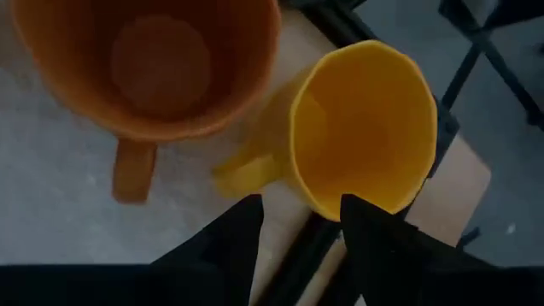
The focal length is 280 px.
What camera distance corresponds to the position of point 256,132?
0.200 meters

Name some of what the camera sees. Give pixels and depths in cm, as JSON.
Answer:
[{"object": "yellow faceted mug", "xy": [365, 127], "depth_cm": 20.0}, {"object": "orange round mug", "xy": [156, 62], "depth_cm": 17.1}]

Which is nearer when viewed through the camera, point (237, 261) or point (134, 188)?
point (237, 261)

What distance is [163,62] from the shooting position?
17.2 centimetres

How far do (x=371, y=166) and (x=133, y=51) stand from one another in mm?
170

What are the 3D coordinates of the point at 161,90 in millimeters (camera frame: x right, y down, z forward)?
(-69, -39, 174)

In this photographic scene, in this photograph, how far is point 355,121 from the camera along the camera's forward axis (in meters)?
0.205

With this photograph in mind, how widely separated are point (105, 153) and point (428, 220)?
28.9cm

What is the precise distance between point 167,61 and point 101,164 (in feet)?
0.249

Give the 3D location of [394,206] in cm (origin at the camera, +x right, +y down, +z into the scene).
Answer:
(7.2, 3.1, 16.2)

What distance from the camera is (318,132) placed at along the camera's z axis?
0.224 m

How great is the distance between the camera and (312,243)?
0.228 m

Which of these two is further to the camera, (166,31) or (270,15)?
(166,31)

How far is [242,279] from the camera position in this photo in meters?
0.070

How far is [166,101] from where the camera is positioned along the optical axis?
0.175 m

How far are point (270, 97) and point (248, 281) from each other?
15.5cm

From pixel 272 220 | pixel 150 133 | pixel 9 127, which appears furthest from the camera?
pixel 272 220

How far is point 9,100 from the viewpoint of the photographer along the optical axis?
15.0 cm
